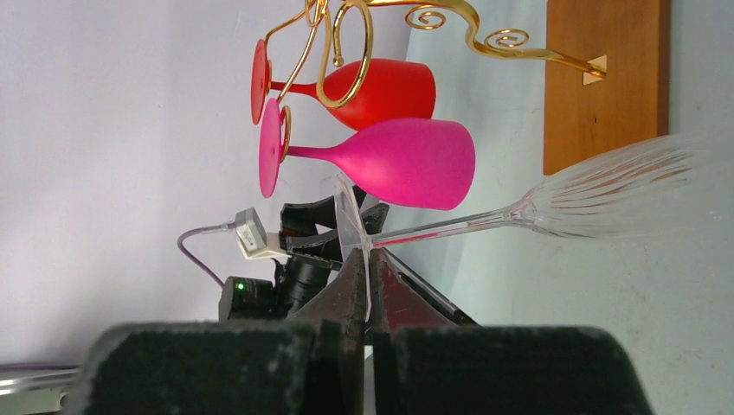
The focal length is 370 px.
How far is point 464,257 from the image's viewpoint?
57.9 cm

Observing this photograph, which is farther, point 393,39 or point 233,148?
point 393,39

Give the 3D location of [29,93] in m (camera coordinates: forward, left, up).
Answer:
(0.583, 0.538, 0.181)

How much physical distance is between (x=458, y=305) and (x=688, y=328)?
0.303m

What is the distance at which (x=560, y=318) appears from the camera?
42.6 cm

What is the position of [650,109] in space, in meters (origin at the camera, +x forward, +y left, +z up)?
(0.335, -0.255, 0.090)

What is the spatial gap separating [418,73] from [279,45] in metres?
0.440

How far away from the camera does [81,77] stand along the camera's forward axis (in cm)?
60.2

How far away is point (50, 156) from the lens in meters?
0.616

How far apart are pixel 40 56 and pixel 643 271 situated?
0.859 m

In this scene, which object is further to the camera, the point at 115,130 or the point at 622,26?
the point at 115,130

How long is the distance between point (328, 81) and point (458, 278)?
37.6cm

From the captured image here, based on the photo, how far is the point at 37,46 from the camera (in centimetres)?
57.0

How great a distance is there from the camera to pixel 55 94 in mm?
595

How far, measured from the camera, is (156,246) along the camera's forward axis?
72.4cm

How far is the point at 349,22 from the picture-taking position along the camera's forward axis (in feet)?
2.459

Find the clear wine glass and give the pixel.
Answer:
(607, 186)

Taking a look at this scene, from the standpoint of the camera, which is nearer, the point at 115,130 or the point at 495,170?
the point at 495,170
